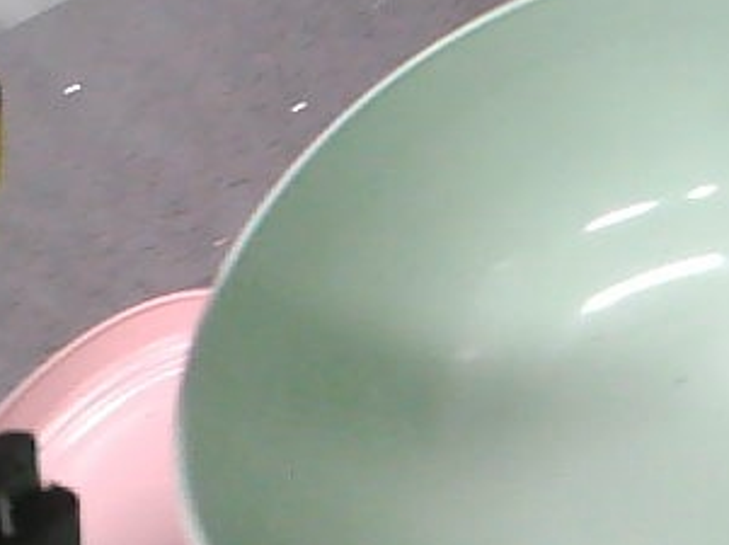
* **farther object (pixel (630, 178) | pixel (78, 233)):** pixel (78, 233)
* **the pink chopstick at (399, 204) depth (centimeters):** not found
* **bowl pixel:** (582, 330)
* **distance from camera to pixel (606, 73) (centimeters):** 33.8
